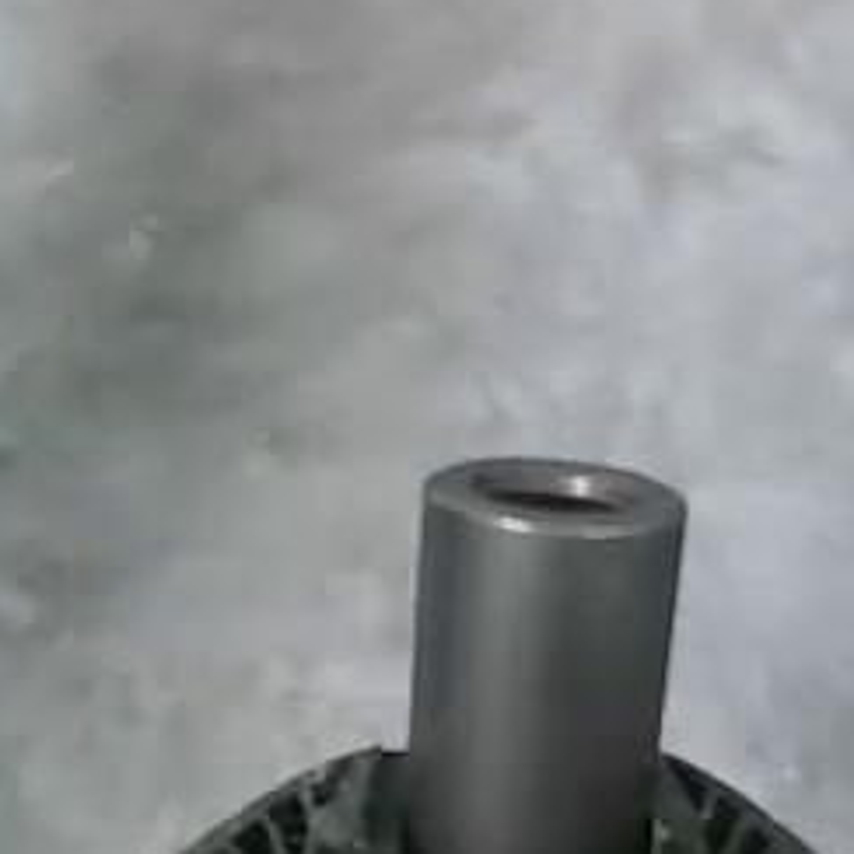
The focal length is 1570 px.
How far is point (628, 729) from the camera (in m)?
0.121
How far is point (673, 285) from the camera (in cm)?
24.5
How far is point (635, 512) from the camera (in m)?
0.121
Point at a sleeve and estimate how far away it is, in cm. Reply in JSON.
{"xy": [544, 663], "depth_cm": 11.6}
